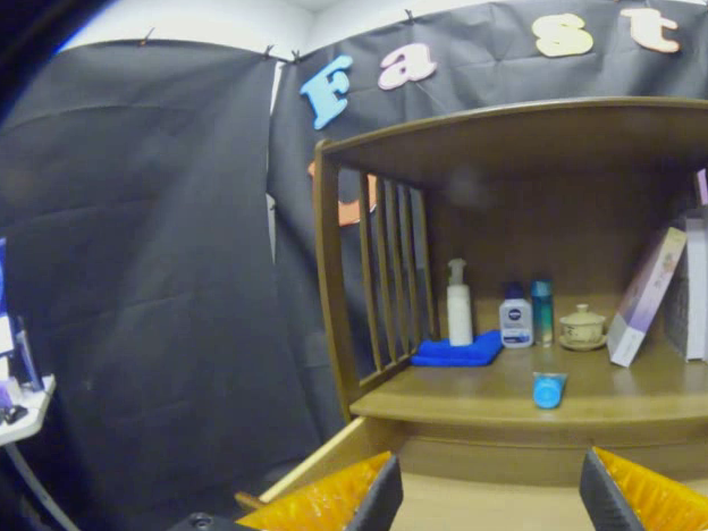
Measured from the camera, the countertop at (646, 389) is 30.4 cm away.
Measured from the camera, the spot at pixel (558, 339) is 57.8 cm away.
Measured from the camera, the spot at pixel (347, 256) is 121.5 cm away.
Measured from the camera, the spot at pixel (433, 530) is 29.0 cm away.
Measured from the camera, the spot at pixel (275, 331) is 132.9 cm away.
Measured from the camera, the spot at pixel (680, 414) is 22.2 cm away.
